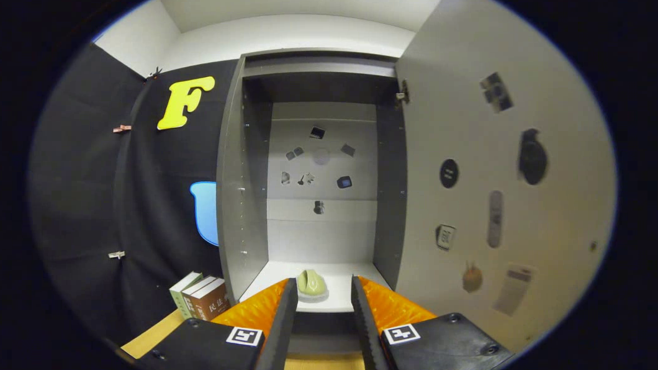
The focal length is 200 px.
[request] In this image, which is closer: the surface at (341,172) or the surface at (377,63)?
[reply] The surface at (377,63) sits closer.
[request] Please compare the surface at (360,44) and the grey cabinet at (245,166) and say which is nearer to the camera.
[reply] The grey cabinet at (245,166) is nearer.
[request] Where along the depth axis is the surface at (199,243), counting from the camera? (in mm)
[reply] Its depth is about 732 mm.
[request] Can you tell how far the surface at (264,273) is from the camera? (in mm)
[reply] 498 mm.
